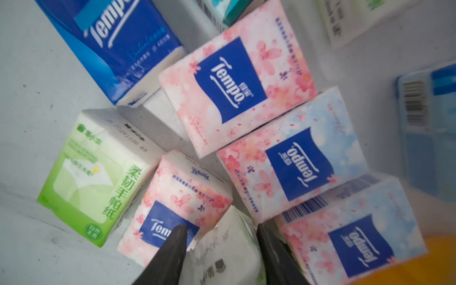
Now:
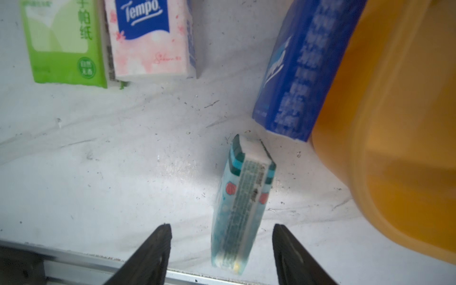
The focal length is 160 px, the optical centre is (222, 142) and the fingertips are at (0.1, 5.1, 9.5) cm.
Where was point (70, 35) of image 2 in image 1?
[94, 205]
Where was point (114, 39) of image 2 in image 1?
[131, 232]
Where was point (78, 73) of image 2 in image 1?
[83, 231]
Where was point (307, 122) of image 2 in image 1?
out of view
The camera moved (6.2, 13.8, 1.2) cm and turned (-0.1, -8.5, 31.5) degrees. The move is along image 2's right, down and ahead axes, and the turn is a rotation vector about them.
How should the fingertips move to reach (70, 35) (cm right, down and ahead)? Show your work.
In image 1: (94, 205)
Lens distortion: small
Without the rotation = (94, 205) rotated by (0.1, 8.5, -31.5) degrees = (174, 247)
Parallax in y = 247 - 35 = 212 px
Pixels from centre = 247 - 142 = 105 px
Depth = (focal length × move down - pixels from centre × move ahead) / parallax = (160 × 13.8 - 105 × 1.2) / 212 = (2208 - 126) / 212 = 2082 / 212 = 9.8 cm
Right of the camera ≈ -9.3 cm
Down from the camera ≈ -6.1 cm
From the fingertips = (right, down, depth) - fingertips = (-9.3, -6.1, 9.8) - (0.1, 5.1, 9.5) = (-9.4, -11.2, 0.3) cm
Between the fingers? no
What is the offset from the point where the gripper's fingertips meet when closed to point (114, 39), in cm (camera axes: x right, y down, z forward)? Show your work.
In image 1: (131, 232)
Lens distortion: small
Without the rotation = (131, 232) rotated by (0.1, 8.5, -31.5) degrees = (215, 254)
Parallax in y = 254 - 39 = 215 px
Pixels from centre = 254 - 142 = 112 px
Depth = (focal length × move down - pixels from centre × move ahead) / parallax = (160 × 13.8 - 112 × 1.2) / 215 = (2208 - 134.4) / 215 = 2073.6 / 215 = 9.6 cm
Right of the camera ≈ -6.5 cm
Down from the camera ≈ -5.8 cm
From the fingertips = (right, down, depth) - fingertips = (-6.5, -5.8, 9.6) - (0.1, 5.1, 9.5) = (-6.6, -10.9, 0.1) cm
Between the fingers? no
